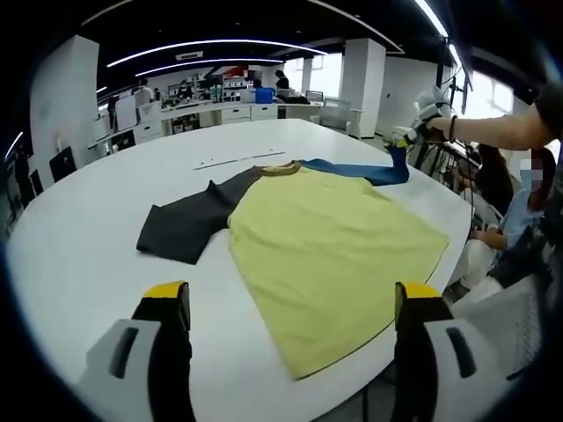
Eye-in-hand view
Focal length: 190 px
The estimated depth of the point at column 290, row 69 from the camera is 526.5 cm.
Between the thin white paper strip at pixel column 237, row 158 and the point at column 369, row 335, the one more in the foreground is the point at column 369, row 335.
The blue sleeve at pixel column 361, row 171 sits 50.0 cm from the camera.
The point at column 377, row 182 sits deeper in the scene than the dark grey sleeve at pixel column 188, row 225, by 17.2 cm.
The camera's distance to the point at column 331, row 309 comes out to 18.8 cm.
